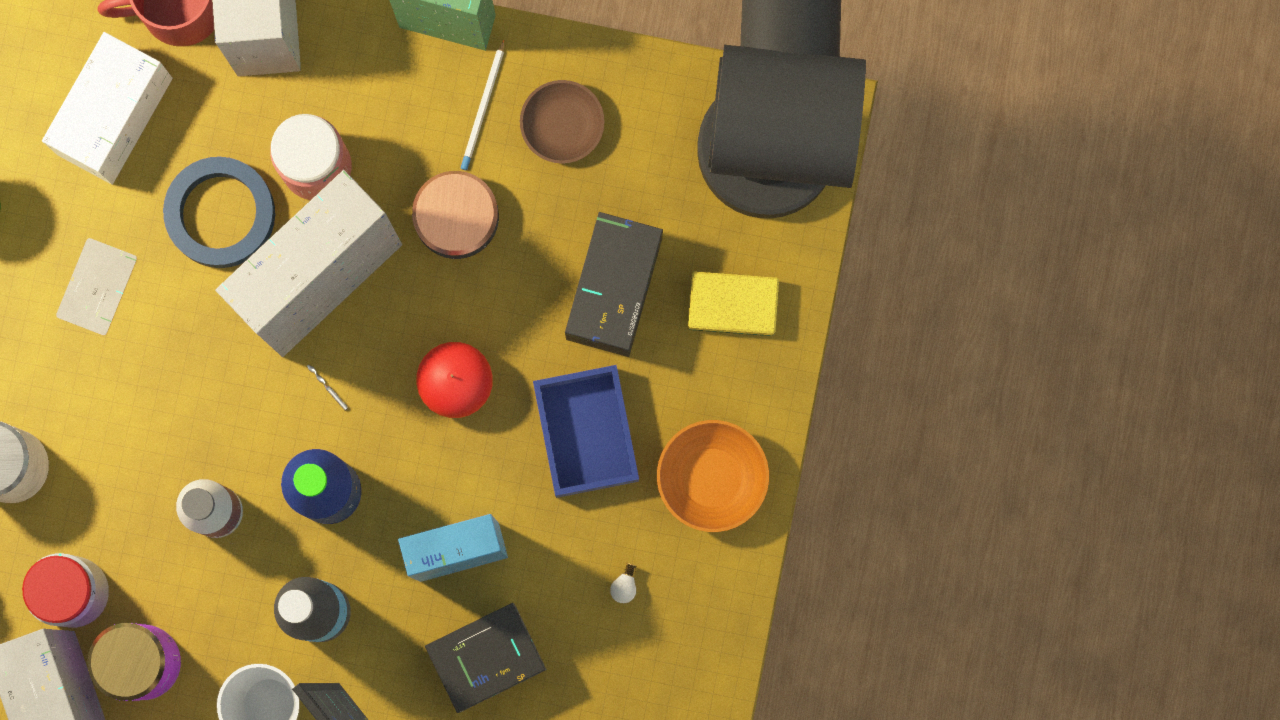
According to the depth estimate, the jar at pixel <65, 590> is 2.94 metres from the camera.
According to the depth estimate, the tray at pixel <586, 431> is 3.06 metres from the camera.
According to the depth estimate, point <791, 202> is 3.05 metres from the camera.
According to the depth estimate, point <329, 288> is 2.96 metres from the camera.
